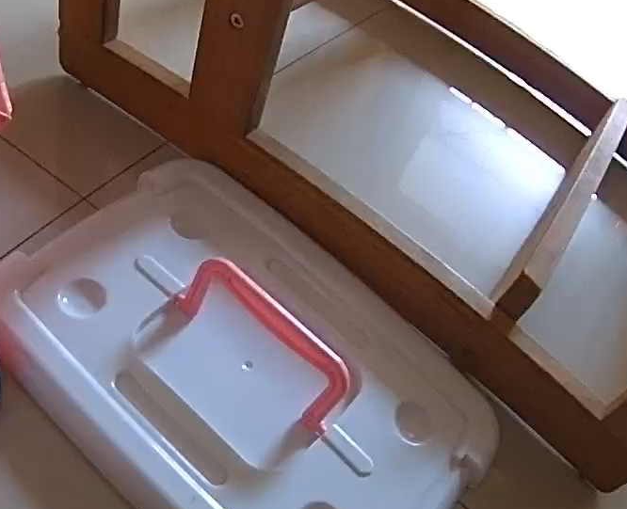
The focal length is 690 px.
- Where along the depth axis is the surface at 226,468, counting from the camera (cm)?
- 33.7 cm
- The surface at 41,297 closer than the surface at 602,227? Yes or no?
- yes
- What's the depth of the surface at 578,210 in this frame (cm)?
- 47.0 cm
- Under 50 cm from the camera, the surface at 104,480? Yes or no?
- yes
- Could you tell me how far apart the surface at 105,321 and the surface at 41,297 really are (cm)?
- 3.8 cm
- Measure the straight-line distance from the surface at 578,210 to the surface at 104,480. [cm]
- 35.6 cm
